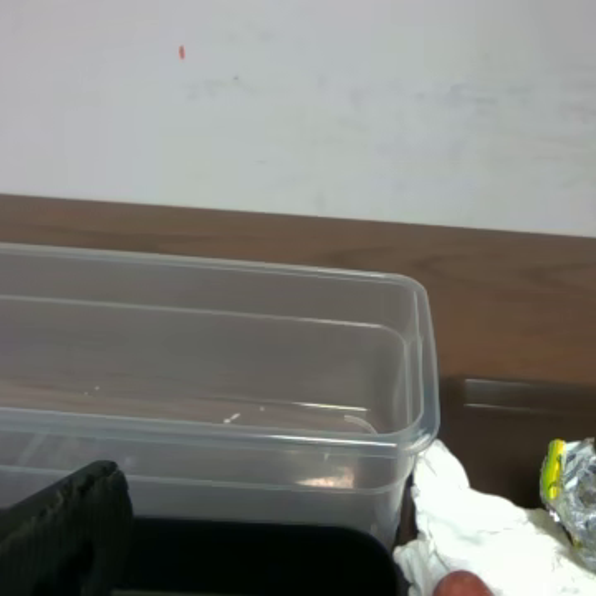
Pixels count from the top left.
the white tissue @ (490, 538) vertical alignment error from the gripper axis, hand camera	14.5 cm down
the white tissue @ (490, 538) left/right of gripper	right
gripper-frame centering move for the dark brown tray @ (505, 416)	8.6 cm to the right, then 15.3 cm down
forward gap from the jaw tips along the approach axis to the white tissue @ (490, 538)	11.0 cm
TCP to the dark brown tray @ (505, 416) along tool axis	21.3 cm
